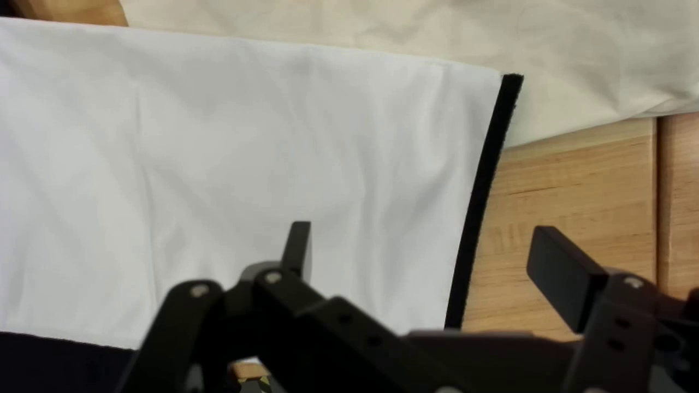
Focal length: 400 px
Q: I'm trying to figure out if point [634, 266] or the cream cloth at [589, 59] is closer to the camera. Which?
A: The cream cloth at [589, 59] is closer to the camera.
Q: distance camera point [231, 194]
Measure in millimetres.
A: Maybe 332 millimetres.
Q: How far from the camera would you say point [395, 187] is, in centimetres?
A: The depth is 31.5 centimetres.
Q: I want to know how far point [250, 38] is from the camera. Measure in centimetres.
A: Somewhere near 28.9 centimetres.
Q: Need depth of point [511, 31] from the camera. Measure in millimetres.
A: Roughly 270 millimetres.
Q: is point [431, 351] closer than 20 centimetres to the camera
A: Yes.
